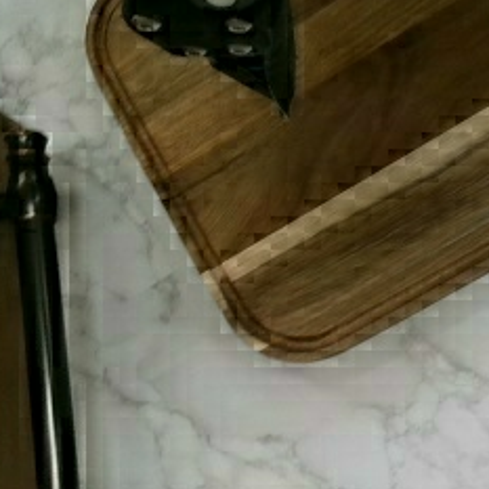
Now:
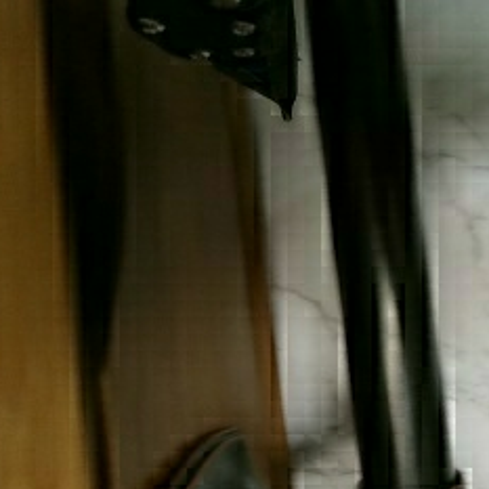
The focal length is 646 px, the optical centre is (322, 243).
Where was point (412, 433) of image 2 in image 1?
out of view
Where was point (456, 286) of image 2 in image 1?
[148, 474]
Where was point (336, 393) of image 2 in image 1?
out of view
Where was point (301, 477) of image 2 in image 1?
out of view
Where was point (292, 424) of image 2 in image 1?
out of view
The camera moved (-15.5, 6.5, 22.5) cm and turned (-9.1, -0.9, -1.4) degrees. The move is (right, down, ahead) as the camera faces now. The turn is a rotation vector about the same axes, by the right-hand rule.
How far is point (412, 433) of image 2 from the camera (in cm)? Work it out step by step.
Match in image 1: out of view, so can't triangulate
Depth ≈ 14.1 cm
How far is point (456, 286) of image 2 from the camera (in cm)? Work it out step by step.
Match in image 1: (148, 474)
Lens distortion: small
With the camera's turn undone = (148, 474) rotated by (9.1, 0.9, 1.4) degrees = (162, 359)
Disparity in x = 162 - 456 = -294 px
Pixels from centre = 162 - 322 = -160 px
Depth = (focal length × move right - pixels from centre × move ahead) / disparity = (646 × (-15.5) - (-160) × 22.5) / (-294) = (-10013 - (-3600)) / (-294) = -6413 / (-294) = 21.8 cm
